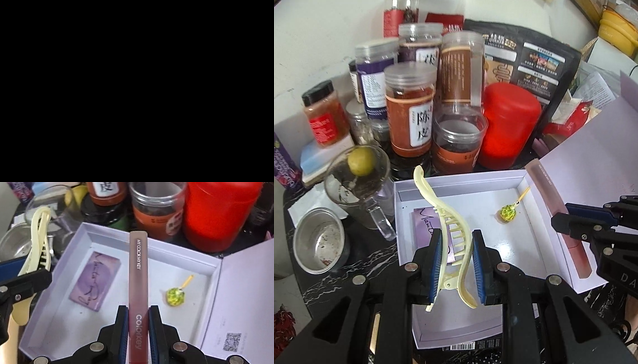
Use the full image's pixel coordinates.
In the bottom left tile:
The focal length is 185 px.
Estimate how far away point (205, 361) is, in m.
0.065
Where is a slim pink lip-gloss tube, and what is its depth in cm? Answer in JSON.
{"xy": [138, 273], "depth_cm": 12.2}
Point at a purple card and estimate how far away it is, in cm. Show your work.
Location: (93, 283)
Opposite edges: (82, 305), (107, 255)
Apparent span = sqrt((107 - 82)**2 + (305 - 255)**2) = 56 px
Physical span ~ 8.9 cm
Distance from the camera = focal length * physical span / apparent span = 185 * 8.9 / 56 = 29.4 cm
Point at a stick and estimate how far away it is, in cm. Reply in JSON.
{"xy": [175, 296], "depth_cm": 24.5}
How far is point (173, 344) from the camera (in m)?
0.078
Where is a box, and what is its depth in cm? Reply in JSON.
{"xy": [70, 252], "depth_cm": 27.5}
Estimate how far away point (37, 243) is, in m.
0.142
